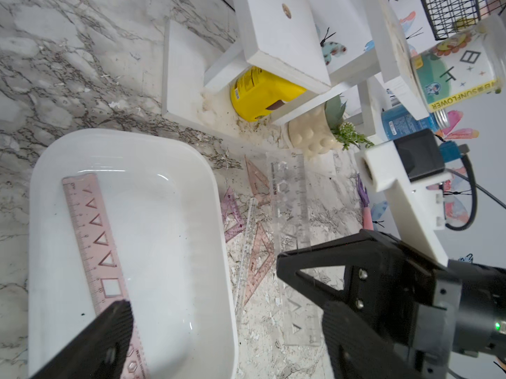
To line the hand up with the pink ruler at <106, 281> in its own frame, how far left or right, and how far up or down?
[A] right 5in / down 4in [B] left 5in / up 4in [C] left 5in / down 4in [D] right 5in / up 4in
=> [C] left 5in / down 4in
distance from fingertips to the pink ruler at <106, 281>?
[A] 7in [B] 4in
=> [A] 7in
